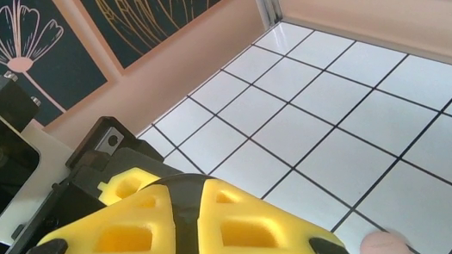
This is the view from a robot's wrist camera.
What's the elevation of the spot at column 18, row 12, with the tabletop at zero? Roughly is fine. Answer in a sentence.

It's 32 cm up.

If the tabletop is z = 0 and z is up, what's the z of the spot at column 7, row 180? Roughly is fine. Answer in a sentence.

Its height is 37 cm.

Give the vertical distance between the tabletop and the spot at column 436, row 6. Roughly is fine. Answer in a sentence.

Its height is 8 cm.

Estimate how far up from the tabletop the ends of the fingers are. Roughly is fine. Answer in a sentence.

The tips are 38 cm up.

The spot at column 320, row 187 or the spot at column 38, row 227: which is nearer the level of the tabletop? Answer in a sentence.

The spot at column 320, row 187 is lower.

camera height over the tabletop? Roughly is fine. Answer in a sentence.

The camera is at 45 cm.

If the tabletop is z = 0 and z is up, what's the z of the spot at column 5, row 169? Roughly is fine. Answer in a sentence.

It's 38 cm up.

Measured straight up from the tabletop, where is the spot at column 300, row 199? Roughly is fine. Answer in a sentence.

It's 0 cm up.

